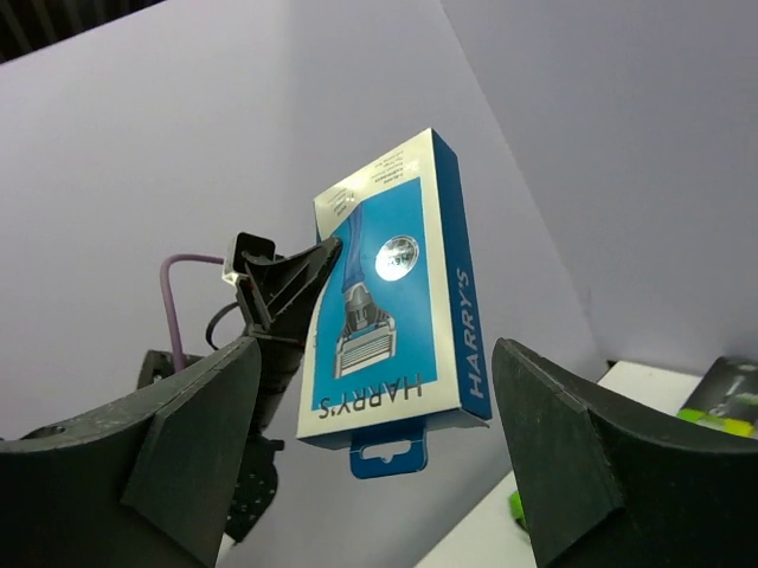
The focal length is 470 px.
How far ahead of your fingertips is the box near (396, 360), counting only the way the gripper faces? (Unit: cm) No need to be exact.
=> 5
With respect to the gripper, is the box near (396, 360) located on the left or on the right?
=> right
